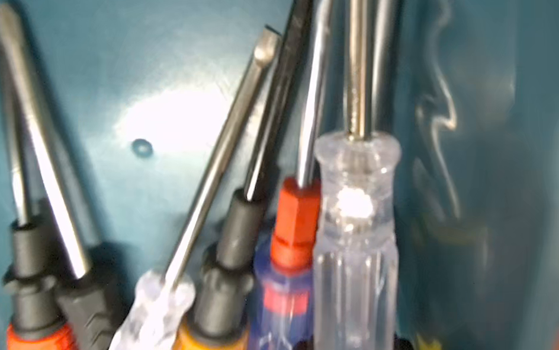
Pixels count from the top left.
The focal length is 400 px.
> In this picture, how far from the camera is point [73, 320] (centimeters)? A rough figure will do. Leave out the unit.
13
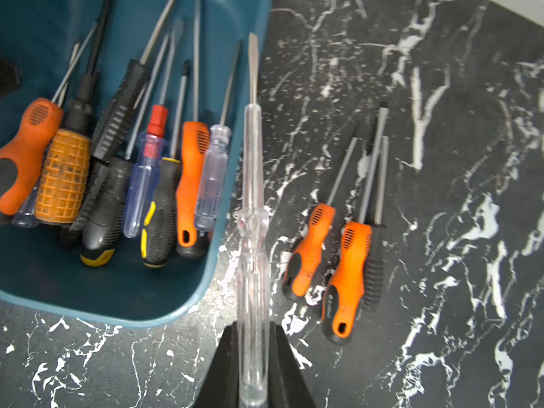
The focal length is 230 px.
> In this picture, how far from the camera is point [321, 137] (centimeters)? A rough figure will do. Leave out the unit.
20
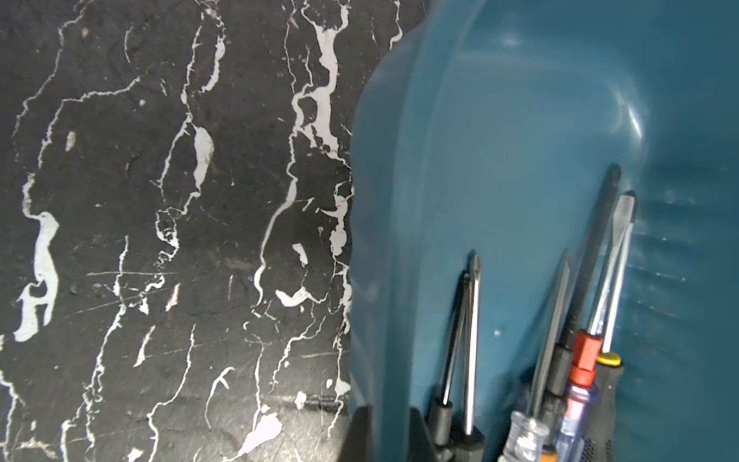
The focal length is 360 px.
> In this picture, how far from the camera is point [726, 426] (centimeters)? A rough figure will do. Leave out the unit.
14
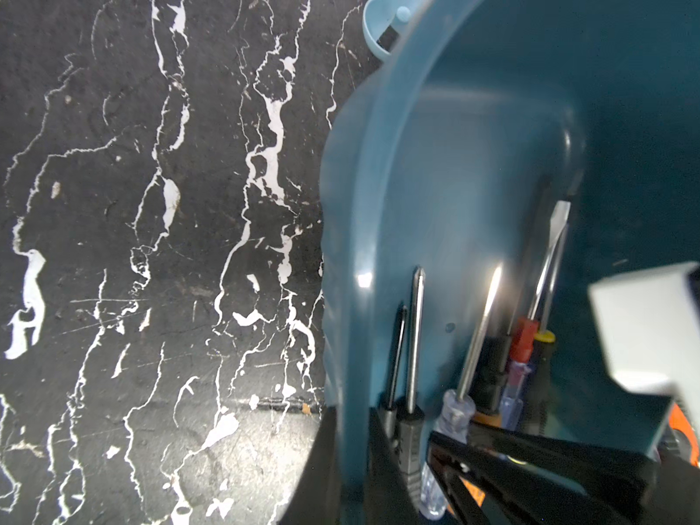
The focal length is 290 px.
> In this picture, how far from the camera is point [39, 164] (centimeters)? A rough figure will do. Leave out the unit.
16
